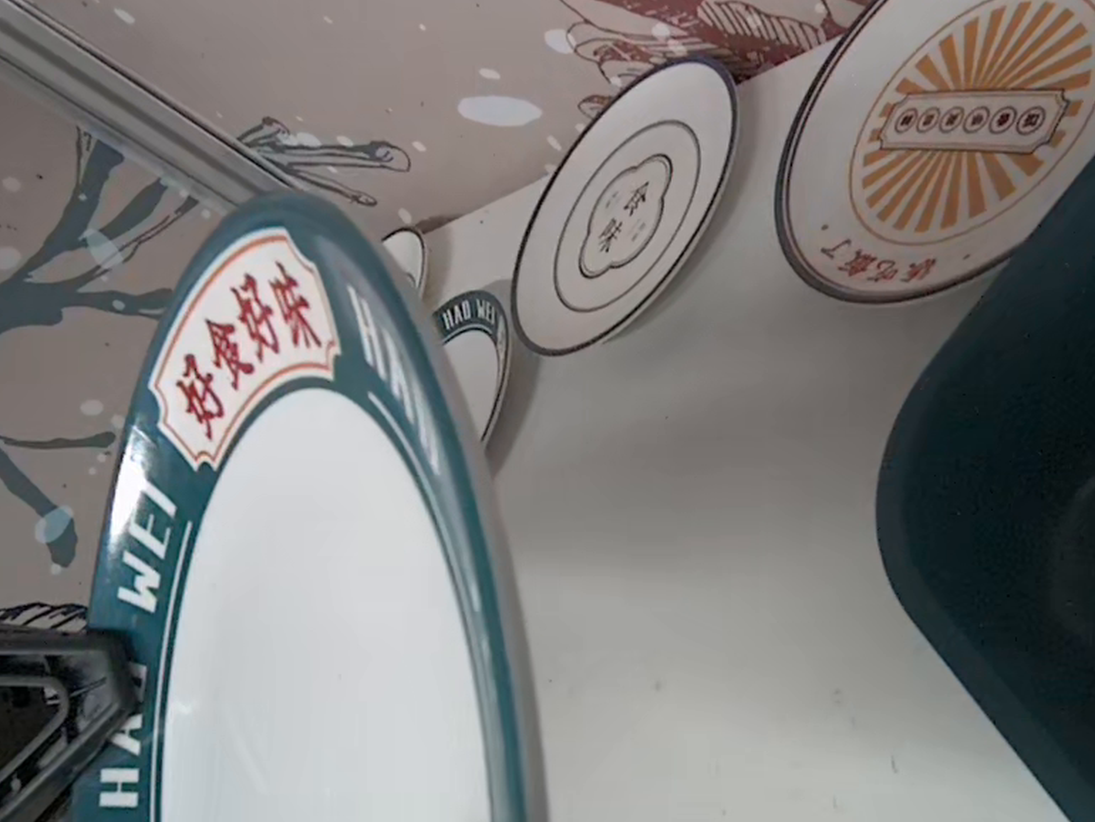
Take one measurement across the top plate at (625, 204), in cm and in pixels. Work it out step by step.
True span ≈ 17.8 cm
Opposite edges: (530, 344), (721, 69)
Span in the image = √((721 - 530)² + (344 - 69)²) = 335 px
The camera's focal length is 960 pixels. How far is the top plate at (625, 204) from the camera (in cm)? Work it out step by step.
Distance from the camera = focal length · true span / span in the image = 960 · 17.8 / 335 = 51.0 cm
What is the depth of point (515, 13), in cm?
56.6
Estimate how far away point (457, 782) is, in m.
0.124
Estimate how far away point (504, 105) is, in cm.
64.0
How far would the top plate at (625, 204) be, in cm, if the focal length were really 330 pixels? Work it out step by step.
Distance from the camera = focal length · true span / span in the image = 330 · 17.8 / 335 = 17.5 cm
